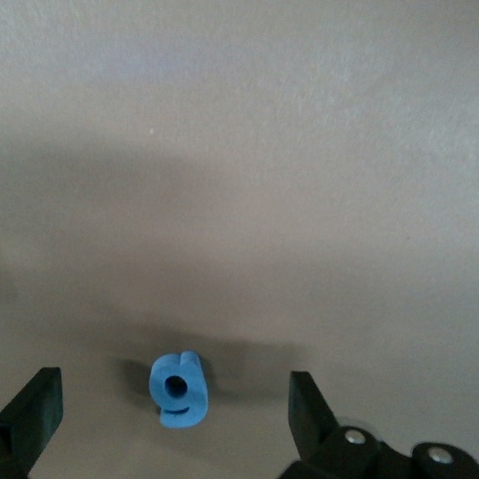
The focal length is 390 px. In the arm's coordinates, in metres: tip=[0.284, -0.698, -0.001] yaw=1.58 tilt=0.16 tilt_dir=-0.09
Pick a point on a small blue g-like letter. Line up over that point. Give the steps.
Small blue g-like letter: at (178, 389)
Spot straight below the gripper: (176, 390)
Gap right in the image ≈ 0.000 m
Gap up in the image ≈ -0.003 m
Image right, in the arm's axes = (cos(yaw), sin(yaw)) = (cos(1.58), sin(1.58)) = (-0.009, 1.000)
Image up, in the arm's axes = (-sin(yaw), cos(yaw)) = (-1.000, -0.009)
Move = gap right × image right + gap up × image up = 0.000 × (-0.009, 1.000) + (-0.003) × (-1.000, -0.009) = (0.003, 0.000) m
New position = tip + move = (0.284, -0.698) + (0.003, 0.000) = (0.287, -0.698) m
Distance to move = √(0.003² + 0.000²) = 0.003 m
Already lined up (within 0.02 m)? 0.003 < 0.02, so yes
